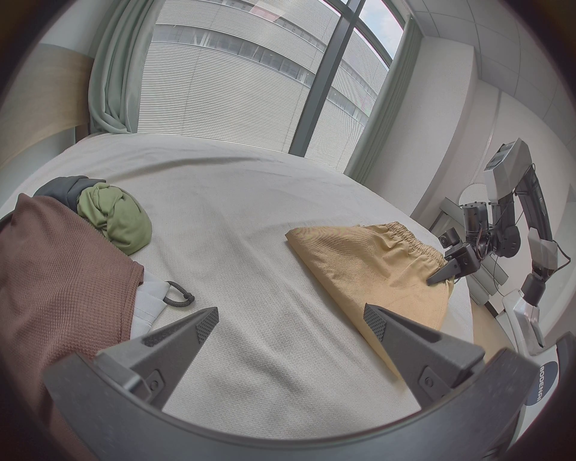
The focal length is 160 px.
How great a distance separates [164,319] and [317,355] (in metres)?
0.145

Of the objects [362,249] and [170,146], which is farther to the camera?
[170,146]

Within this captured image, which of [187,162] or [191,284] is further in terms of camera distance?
[187,162]

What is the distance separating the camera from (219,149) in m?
0.650

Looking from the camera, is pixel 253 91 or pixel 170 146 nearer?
pixel 170 146

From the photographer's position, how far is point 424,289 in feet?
0.672

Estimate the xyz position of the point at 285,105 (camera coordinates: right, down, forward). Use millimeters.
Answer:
(-17, -1045, 1078)

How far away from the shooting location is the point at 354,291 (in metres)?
0.177

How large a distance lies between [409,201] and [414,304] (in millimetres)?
1950

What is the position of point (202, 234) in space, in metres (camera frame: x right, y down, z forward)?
(-0.118, 0.006, 0.201)

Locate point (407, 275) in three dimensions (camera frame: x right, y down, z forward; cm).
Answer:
(21.4, 7.9, 22.7)

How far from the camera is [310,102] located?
1.129 metres

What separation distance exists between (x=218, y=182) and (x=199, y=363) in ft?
1.129

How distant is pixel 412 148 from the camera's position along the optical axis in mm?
1400

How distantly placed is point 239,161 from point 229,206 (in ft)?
1.130

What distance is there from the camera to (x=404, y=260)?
0.854 ft

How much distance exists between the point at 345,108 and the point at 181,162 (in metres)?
1.637

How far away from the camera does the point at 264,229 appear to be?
0.841ft

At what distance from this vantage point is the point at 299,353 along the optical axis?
0.121m

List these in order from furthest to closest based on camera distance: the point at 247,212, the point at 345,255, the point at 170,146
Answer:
the point at 170,146 → the point at 247,212 → the point at 345,255

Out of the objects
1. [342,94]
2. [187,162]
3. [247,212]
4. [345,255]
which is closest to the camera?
[345,255]

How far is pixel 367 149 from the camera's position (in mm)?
1586

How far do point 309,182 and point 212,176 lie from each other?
1.226 ft
